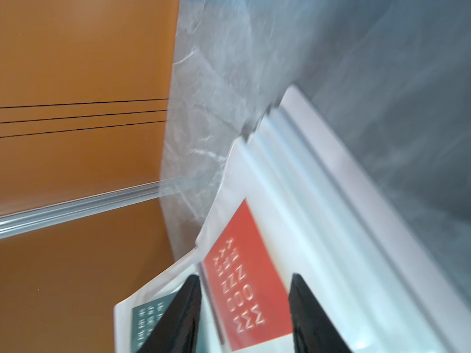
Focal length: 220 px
- What side-to-side motion aligns the claw with the red card?
- 0.2 centimeters to the right.
- vertical offset of the red card from the tool axis in the gripper's own frame?
- 10.4 centimeters down.
- Ignoring left-right and up-down, how far ahead of the fingers along the gripper's axis is the red card?
- 7.2 centimeters.
